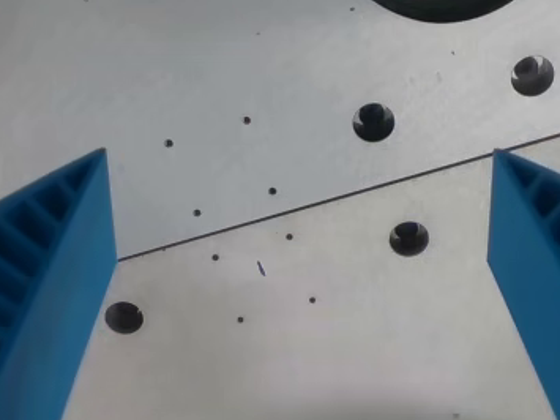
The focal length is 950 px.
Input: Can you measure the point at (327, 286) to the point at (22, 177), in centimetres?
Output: 14.8
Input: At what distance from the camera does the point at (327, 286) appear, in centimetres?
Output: 45.5
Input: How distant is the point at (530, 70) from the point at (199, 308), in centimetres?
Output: 19.0
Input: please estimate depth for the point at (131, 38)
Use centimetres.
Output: 39.7
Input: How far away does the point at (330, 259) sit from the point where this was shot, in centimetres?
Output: 44.8
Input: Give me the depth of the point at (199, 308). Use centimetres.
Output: 46.1
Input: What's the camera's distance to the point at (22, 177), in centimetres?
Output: 42.8
